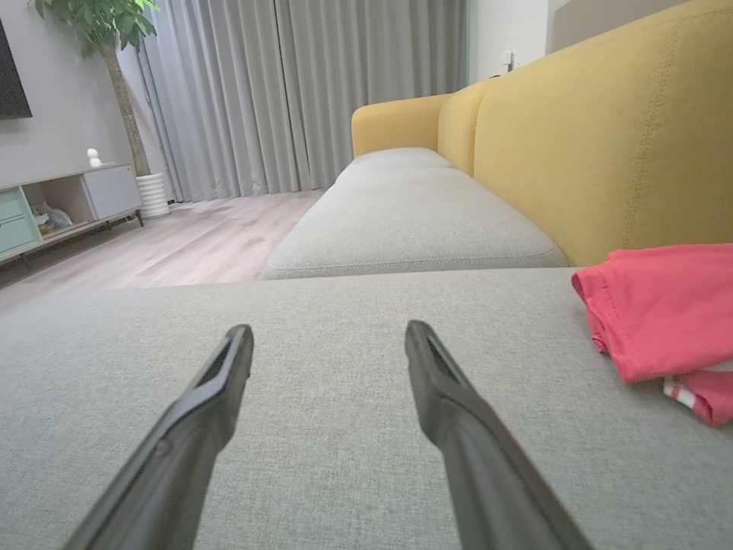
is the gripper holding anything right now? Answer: no, the gripper is open and there's nothing between its fingers.
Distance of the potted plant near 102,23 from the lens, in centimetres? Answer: Roughly 262.5 centimetres.
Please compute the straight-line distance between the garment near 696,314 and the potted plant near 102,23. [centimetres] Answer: About 369.7 centimetres apart.
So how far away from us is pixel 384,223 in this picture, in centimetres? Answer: Depth: 77.3 centimetres.
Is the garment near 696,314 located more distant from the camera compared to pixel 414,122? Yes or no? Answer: No.
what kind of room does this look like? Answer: it looks like a living room.
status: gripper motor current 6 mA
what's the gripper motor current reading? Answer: the gripper motor current is 6 mA.
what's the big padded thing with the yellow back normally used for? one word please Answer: sitting
